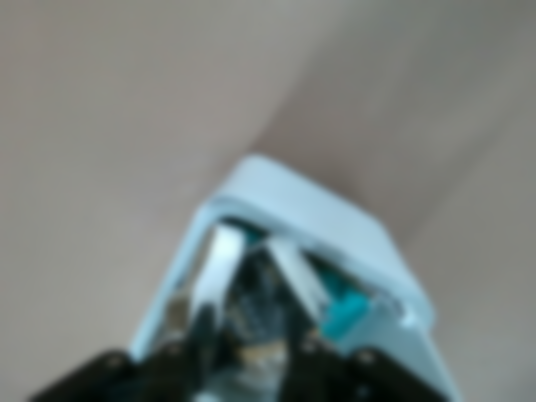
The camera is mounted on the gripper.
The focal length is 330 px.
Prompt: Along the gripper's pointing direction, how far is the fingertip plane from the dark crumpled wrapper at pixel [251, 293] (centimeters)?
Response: 1.7cm

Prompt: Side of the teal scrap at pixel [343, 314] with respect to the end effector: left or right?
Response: Right

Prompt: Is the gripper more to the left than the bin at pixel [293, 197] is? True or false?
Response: True

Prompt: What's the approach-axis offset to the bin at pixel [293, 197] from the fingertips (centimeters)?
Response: 5.9cm

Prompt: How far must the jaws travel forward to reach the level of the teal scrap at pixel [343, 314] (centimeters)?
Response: 3.9cm

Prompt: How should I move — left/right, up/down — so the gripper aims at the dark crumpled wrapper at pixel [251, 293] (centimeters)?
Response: 0.1cm to the right; 0.7cm up

